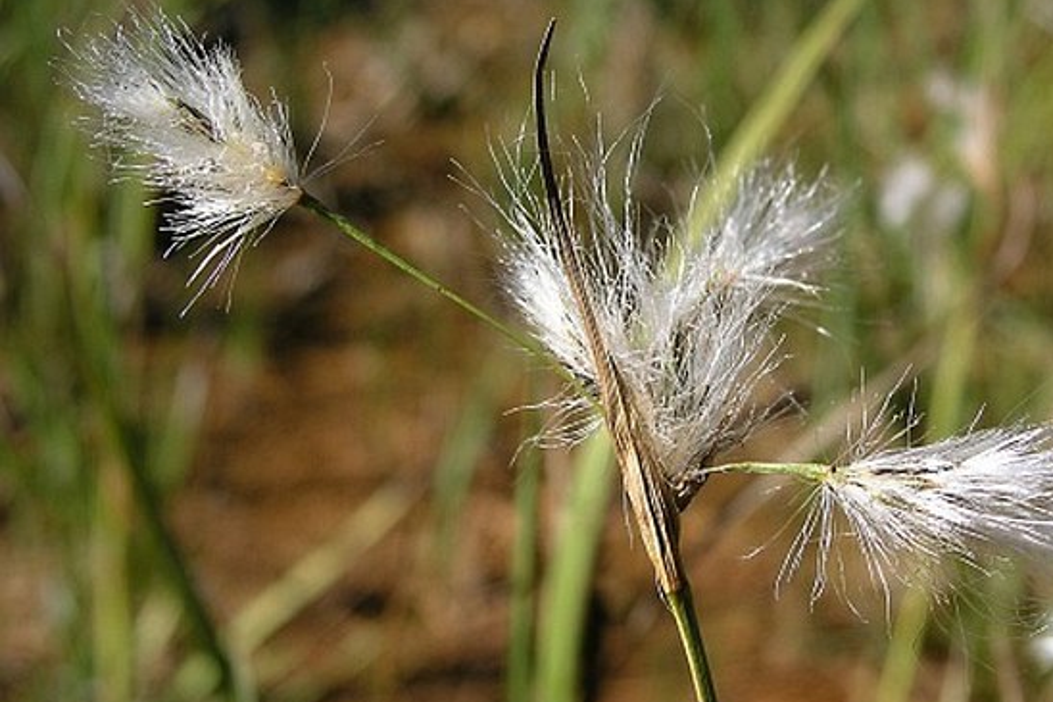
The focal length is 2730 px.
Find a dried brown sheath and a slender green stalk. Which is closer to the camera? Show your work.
Dried brown sheath: at (612, 379), depth ≈ 20.1 cm
Slender green stalk: at (519, 685), depth ≈ 32.1 cm
Compare the depths: 20.1 < 32.1
Closer to the camera: dried brown sheath
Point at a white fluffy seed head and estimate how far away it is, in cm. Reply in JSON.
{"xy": [967, 506], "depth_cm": 20.0}
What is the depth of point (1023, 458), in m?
0.203
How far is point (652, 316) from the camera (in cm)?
21.4
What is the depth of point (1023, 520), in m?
0.203
